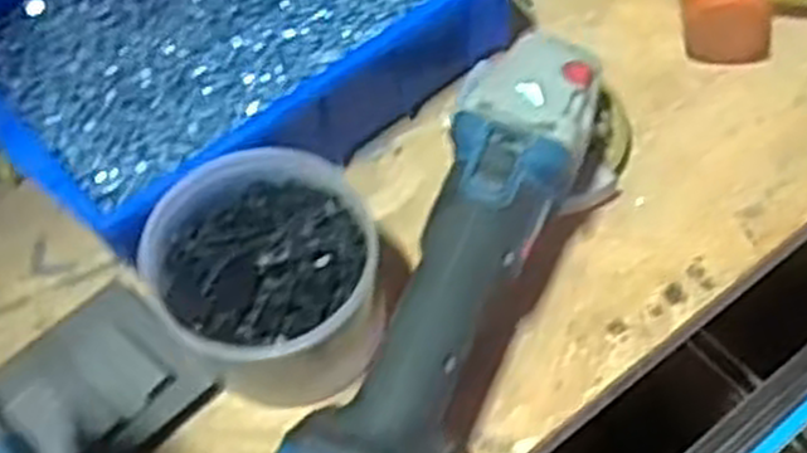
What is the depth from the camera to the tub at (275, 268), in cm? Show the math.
Opposite edges: (262, 147), (263, 405)
Physical size parallel to the image plane ~ 14.1 cm
Size in the image = sqrt((263 - 262)**2 + (405 - 147)**2) = 258 px
Focal length ~ 1000 px
Distance = focal length * physical size / size in the image = 1000 * 14.1 / 258 = 54.7 cm
